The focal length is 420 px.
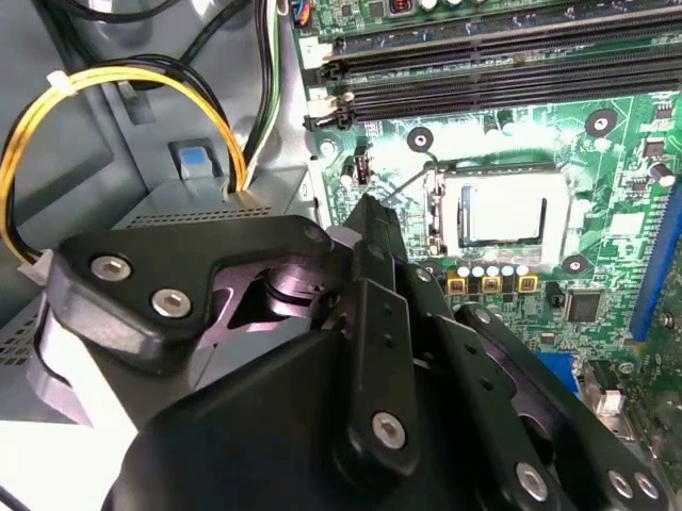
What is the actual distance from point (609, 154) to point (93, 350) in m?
0.205

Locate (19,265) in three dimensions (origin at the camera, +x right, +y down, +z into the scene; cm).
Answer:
(-12.7, 0.5, 16.6)

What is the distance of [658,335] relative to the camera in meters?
0.210

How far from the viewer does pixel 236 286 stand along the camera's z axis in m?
0.098

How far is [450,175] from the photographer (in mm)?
197

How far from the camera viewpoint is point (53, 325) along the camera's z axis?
7.1cm

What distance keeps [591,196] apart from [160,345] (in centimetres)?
20.0

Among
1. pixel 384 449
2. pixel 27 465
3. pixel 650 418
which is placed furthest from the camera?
pixel 650 418

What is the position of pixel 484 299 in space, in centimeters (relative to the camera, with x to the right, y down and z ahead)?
(8.3, 2.7, 24.2)

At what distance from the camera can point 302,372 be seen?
76mm

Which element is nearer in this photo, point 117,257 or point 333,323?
point 117,257

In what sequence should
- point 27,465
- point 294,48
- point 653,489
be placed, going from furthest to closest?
point 294,48
point 27,465
point 653,489

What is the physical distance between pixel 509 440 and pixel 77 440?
0.352 feet

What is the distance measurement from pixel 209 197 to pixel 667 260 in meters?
0.223

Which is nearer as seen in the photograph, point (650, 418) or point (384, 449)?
point (384, 449)

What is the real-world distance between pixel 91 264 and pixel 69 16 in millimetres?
189

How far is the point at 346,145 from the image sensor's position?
201 millimetres

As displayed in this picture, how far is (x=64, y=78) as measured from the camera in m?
0.130

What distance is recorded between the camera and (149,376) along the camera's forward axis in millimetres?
69

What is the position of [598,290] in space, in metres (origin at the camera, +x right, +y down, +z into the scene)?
(0.139, 0.020, 0.225)

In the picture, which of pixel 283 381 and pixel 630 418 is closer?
pixel 283 381

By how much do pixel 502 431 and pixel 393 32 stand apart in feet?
0.482

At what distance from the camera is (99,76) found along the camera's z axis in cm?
13.5
